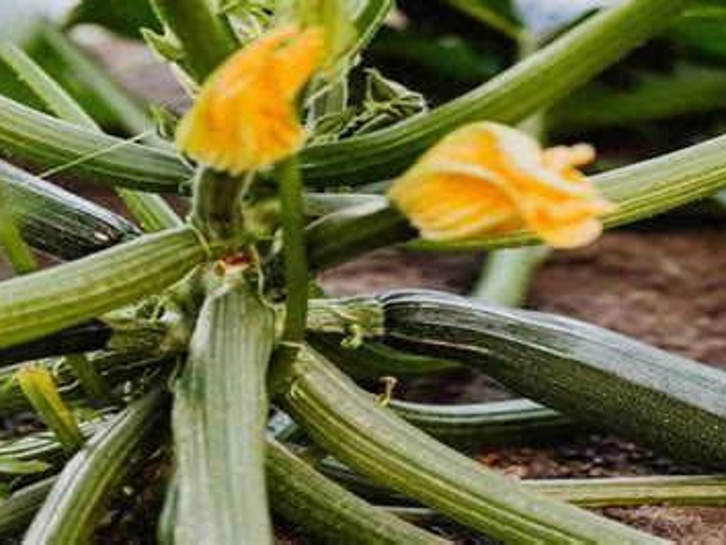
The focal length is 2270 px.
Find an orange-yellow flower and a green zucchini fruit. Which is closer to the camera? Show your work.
Orange-yellow flower: pixel (501, 189), depth ≈ 75.5 cm
Green zucchini fruit: pixel (610, 382), depth ≈ 95.3 cm
Comparison: 75.5 < 95.3
Closer: orange-yellow flower
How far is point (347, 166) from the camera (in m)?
0.85
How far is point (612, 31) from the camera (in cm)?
79.1
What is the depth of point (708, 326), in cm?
130.2
